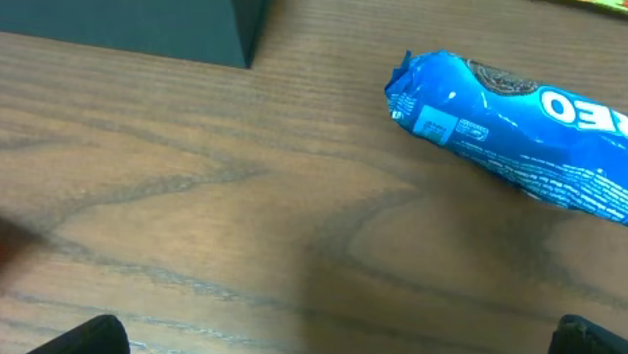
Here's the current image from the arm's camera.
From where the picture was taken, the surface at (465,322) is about 19.4 cm away.
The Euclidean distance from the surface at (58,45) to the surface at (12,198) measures 9.3 cm.
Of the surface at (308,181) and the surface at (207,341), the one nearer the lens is the surface at (207,341).
